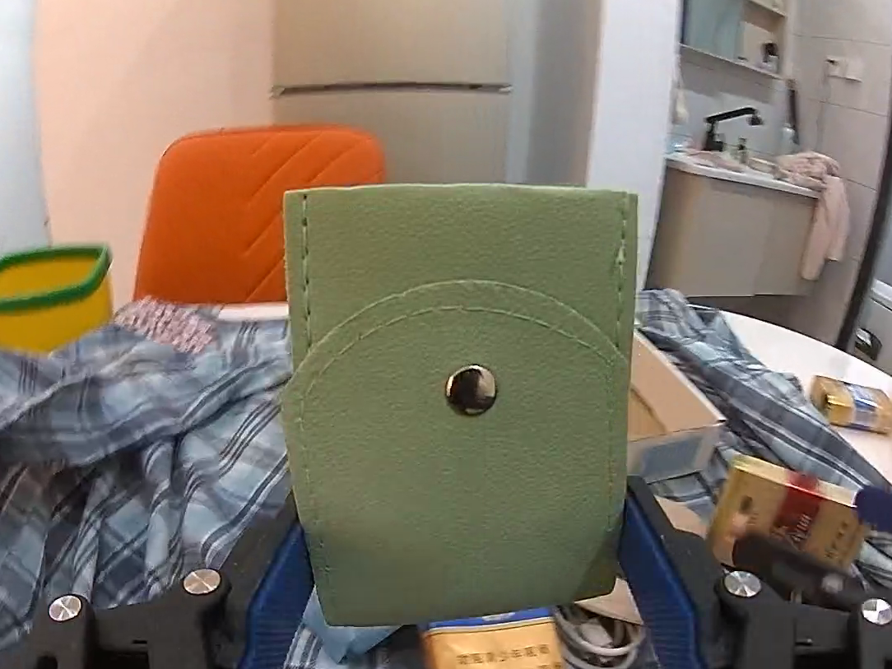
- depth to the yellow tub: 300 mm
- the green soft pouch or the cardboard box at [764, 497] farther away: The cardboard box
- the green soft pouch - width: 68 mm
